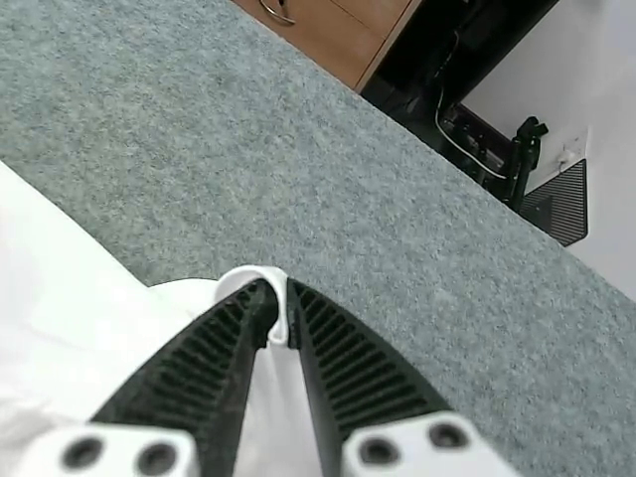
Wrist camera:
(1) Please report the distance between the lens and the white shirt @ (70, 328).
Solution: about 17.8 cm
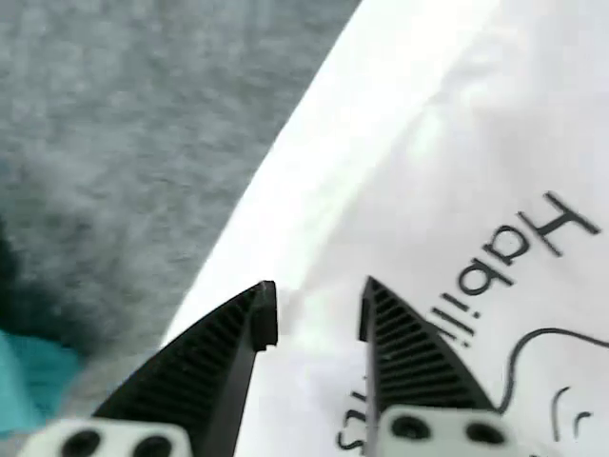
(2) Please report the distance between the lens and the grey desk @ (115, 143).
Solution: about 14.1 cm
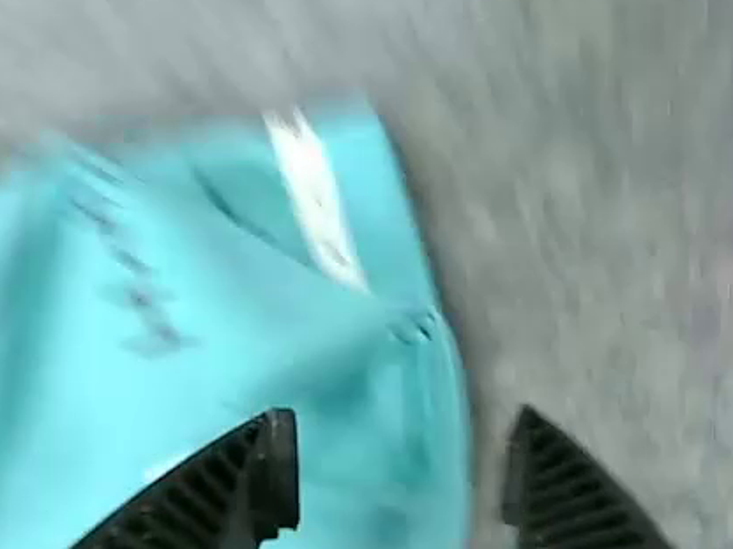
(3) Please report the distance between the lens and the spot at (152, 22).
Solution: about 21.6 cm
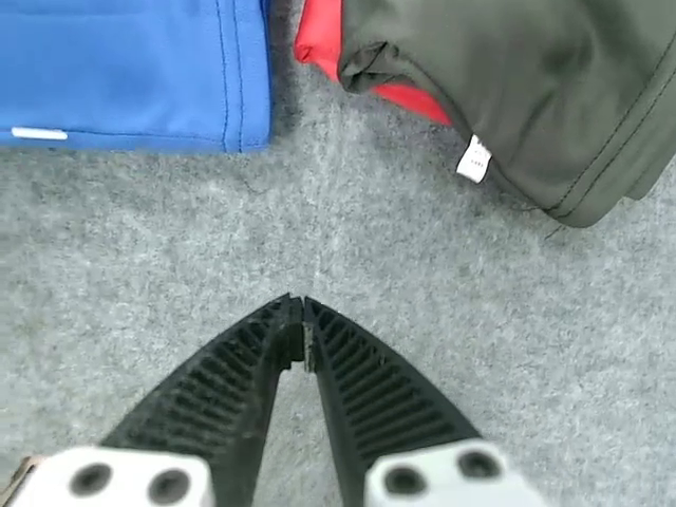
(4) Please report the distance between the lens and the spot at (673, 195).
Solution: about 23.7 cm
